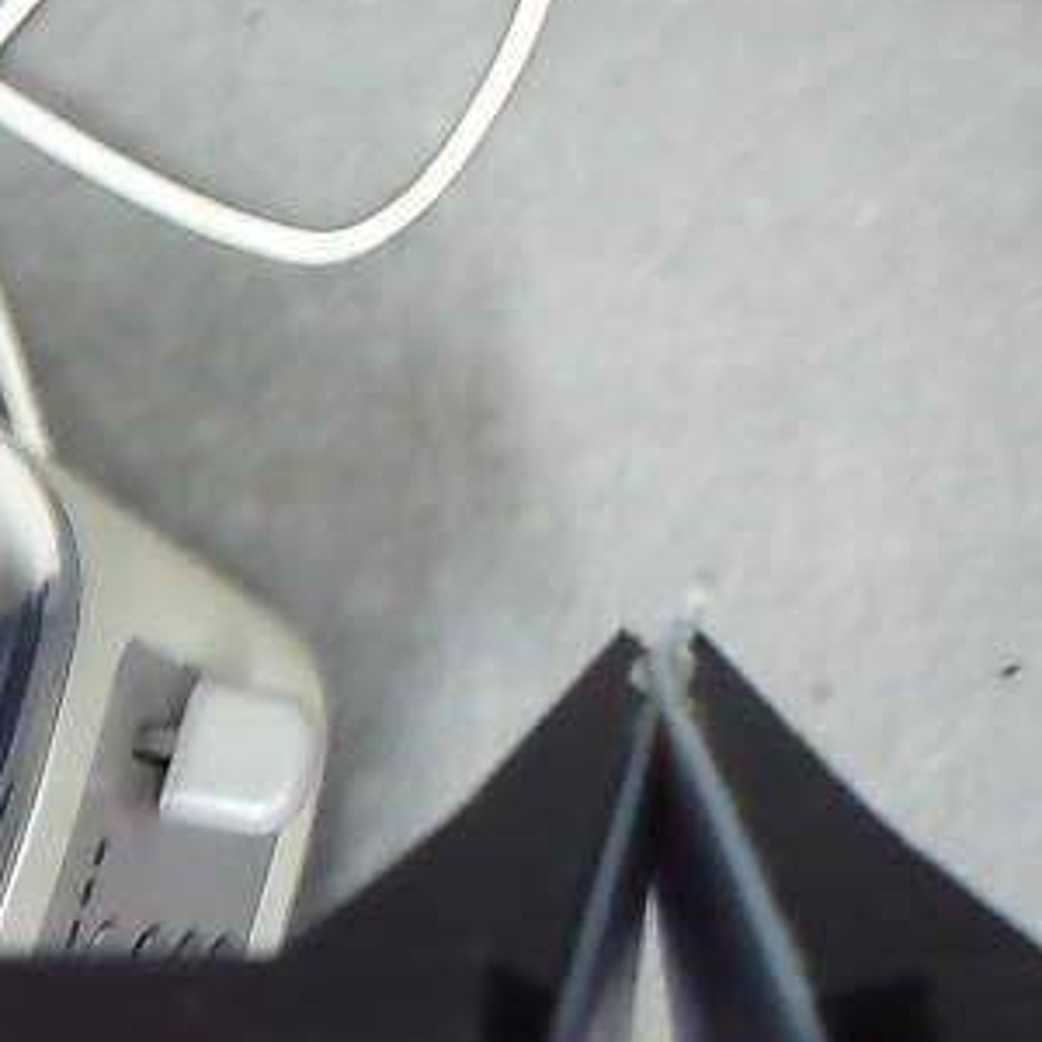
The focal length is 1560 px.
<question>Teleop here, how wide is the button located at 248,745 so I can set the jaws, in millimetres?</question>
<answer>27</answer>
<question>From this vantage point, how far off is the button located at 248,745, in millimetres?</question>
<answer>308</answer>
